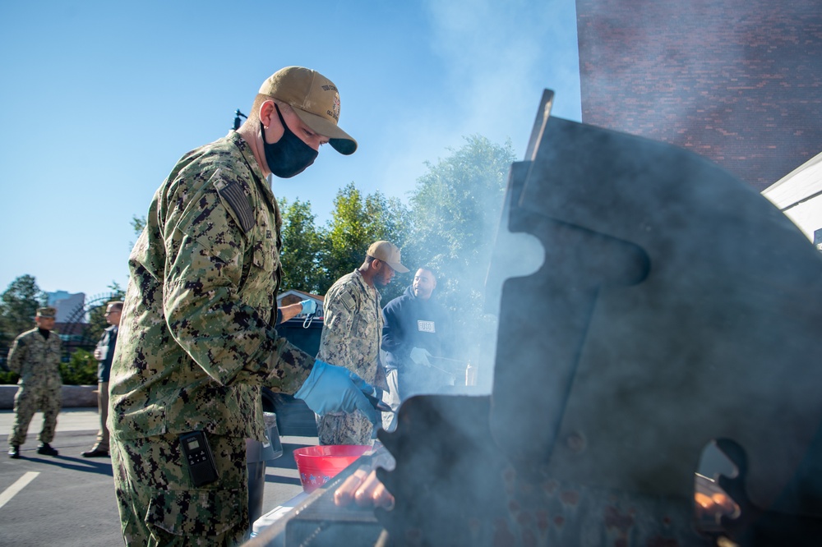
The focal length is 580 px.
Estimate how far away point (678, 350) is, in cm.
81.3
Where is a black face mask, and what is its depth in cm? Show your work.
Location: (287, 152)
Edge pixels: (274, 105), (300, 172)
Size in pixels = √((300 - 274)² + (172 - 105)²) = 72 px
Physical size ≈ 18.9 cm
Depth = focal length · physical size / size in pixels = 580 · 18.9 / 72 = 152.2 cm
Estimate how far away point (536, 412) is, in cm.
84.3
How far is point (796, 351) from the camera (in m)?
0.802
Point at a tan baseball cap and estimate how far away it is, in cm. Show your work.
Location: (311, 103)
Edge pixels: (279, 70), (356, 149)
Size in pixels = √((356 - 279)² + (149 - 70)²) = 110 px
Physical size ≈ 28.2 cm
Depth = focal length · physical size / size in pixels = 580 · 28.2 / 110 = 148.7 cm
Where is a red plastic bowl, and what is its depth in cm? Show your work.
Location: (325, 462)
Edge pixels: (300, 472), (370, 446)
Size in pixels = √((370 - 300)² + (472 - 446)²) = 75 px
Physical size ≈ 22.3 cm
Depth = focal length · physical size / size in pixels = 580 · 22.3 / 75 = 172.5 cm
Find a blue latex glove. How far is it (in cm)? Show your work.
Location: (336, 391)
Edge pixels: (305, 381), (378, 412)
Size in pixels = √((378 - 305)² + (412 - 381)²) = 79 px
Physical size ≈ 17.5 cm
Depth = focal length · physical size / size in pixels = 580 · 17.5 / 79 = 128.5 cm
